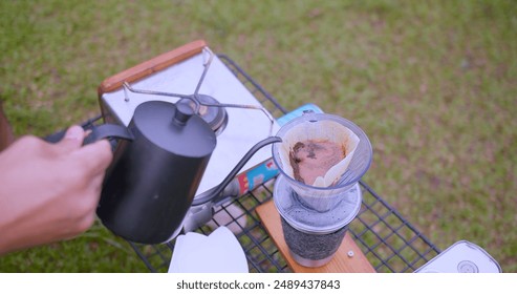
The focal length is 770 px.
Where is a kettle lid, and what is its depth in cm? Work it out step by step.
Location: (174, 128)
Endpoints: (134, 110), (214, 147)
Size in the image = sqrt((214 - 134)^2 + (147 - 110)^2) = 88 px
Physical size: about 8.0 cm
Depth = focal length * physical size / size in the image = 770 * 8.0 / 88 = 70.0 cm
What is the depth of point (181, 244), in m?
0.856
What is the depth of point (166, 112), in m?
0.715
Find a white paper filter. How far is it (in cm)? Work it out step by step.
Location: (320, 134)
Endpoints: (281, 145), (354, 149)
Size in the image = sqrt((354 - 281)^2 + (149 - 145)^2) = 73 px
Physical size: about 7.6 cm
Depth = focal length * physical size / size in the image = 770 * 7.6 / 73 = 80.2 cm
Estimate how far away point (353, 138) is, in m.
0.787
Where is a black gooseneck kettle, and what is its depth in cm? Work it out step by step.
Location: (158, 170)
Endpoints: (114, 233), (196, 116)
Size in the image = sqrt((196 - 114)^2 + (233 - 116)^2) = 143 px
Physical size: about 13.2 cm
Depth = focal length * physical size / size in the image = 770 * 13.2 / 143 = 71.1 cm
